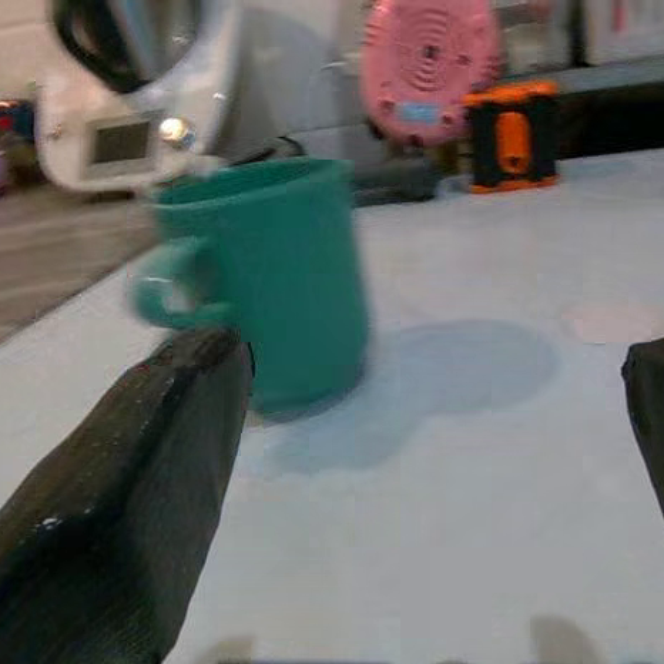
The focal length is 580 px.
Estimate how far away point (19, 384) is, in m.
0.329
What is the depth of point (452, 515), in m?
0.189
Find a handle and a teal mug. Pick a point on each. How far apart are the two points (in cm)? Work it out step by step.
Handle: pixel (170, 262), depth ≈ 19.3 cm
Teal mug: pixel (260, 245), depth ≈ 20.8 cm
Gap in the image plane ≈ 2.8 cm
Depth gap = 20.8 - 19.3 = 1.5 cm
Straight-line distance = √(gap in the image plane² + depth gap²) = √(2.8² + 1.5²) = 3.2 cm
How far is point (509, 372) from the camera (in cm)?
25.9
